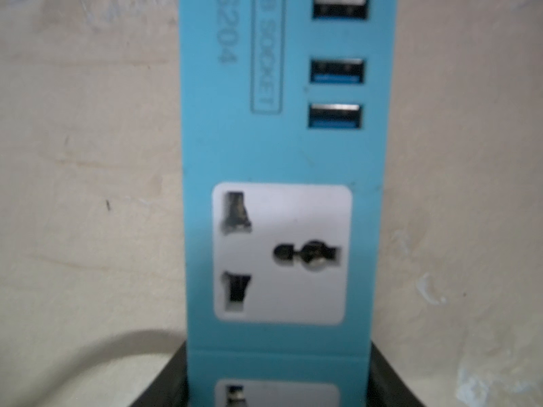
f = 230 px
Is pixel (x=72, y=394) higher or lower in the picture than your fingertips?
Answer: Lower.
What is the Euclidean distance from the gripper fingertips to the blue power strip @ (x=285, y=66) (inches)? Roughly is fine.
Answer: 4 inches.
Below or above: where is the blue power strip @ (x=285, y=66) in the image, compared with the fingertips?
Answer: Above.
